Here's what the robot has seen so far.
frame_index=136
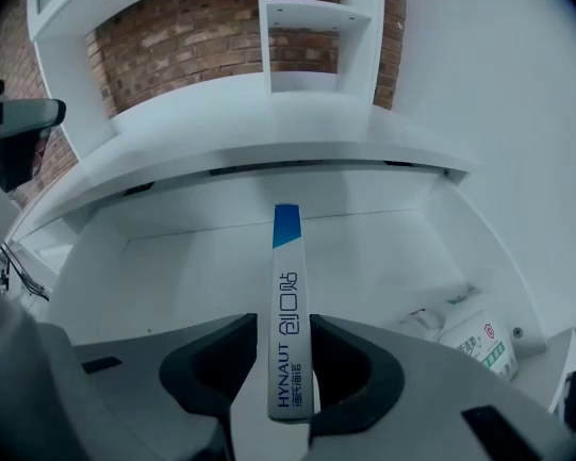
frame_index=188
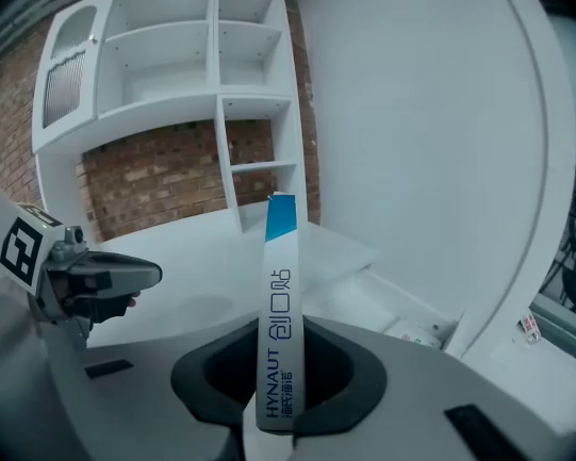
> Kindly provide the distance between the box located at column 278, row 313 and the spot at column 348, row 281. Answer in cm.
Roughly 34.3 centimeters.
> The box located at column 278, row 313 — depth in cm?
The box located at column 278, row 313 sits about 8.7 centimeters away.
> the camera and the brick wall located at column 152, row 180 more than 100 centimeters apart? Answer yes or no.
no
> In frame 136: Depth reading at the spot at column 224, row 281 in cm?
It's about 17.6 centimeters away.
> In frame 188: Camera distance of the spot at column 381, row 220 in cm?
Estimated at 64.7 centimeters.
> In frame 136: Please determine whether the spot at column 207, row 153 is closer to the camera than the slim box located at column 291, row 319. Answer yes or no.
no
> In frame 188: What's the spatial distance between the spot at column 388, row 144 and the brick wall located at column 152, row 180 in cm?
I get 102.4 centimeters.
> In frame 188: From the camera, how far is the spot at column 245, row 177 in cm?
It's about 82.1 centimeters away.
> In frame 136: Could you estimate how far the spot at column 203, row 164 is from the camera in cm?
Looks like 12.5 centimeters.
